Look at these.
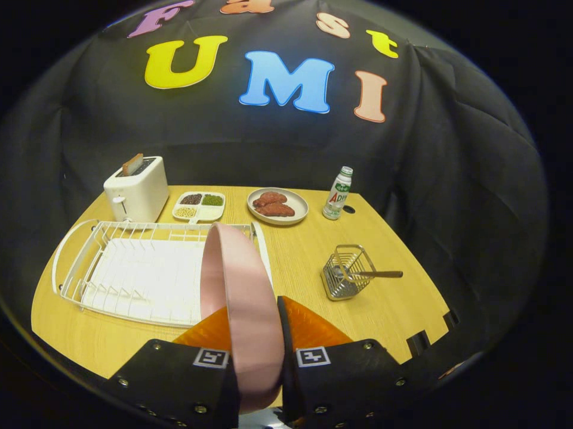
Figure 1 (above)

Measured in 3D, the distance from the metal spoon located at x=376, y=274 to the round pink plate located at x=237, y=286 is 12 in.
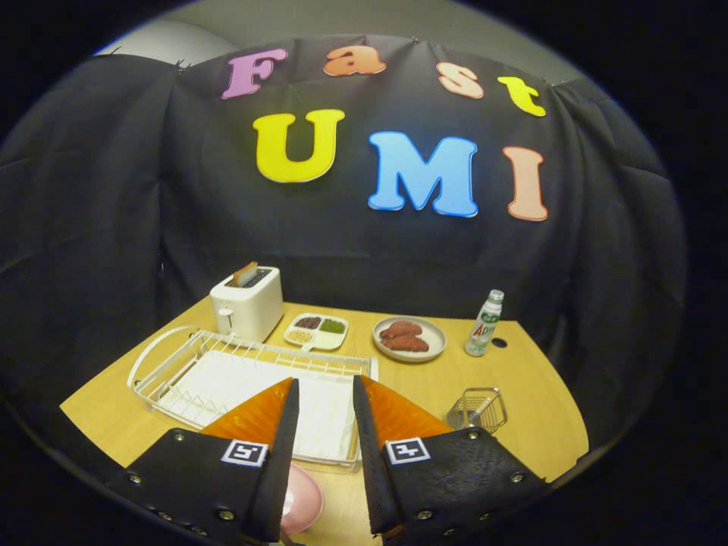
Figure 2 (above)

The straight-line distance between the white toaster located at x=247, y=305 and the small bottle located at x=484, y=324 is 22 in.
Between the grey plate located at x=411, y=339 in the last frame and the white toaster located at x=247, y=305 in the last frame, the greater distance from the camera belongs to the grey plate.
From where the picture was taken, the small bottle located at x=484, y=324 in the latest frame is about 21 in away.
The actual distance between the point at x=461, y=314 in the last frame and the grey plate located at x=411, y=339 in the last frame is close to 12 in.
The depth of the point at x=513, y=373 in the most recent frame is 19 in.
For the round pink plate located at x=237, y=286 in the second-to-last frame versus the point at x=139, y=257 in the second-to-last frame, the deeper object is the point at x=139, y=257 in the second-to-last frame.
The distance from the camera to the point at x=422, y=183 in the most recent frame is 28 in.
